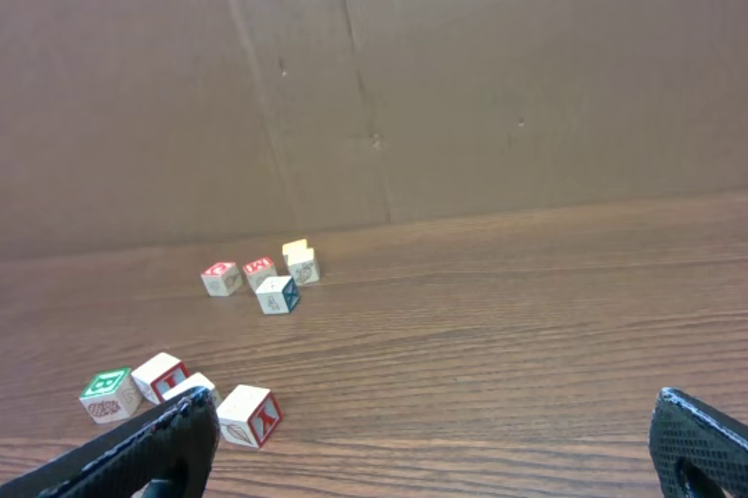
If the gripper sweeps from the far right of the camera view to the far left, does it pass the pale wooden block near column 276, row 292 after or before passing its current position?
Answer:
after
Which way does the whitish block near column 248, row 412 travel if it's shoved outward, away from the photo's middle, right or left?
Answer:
left
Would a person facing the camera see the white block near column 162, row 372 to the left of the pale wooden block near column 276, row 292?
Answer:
no
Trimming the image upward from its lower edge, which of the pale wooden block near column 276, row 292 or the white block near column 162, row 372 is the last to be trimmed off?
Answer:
the pale wooden block
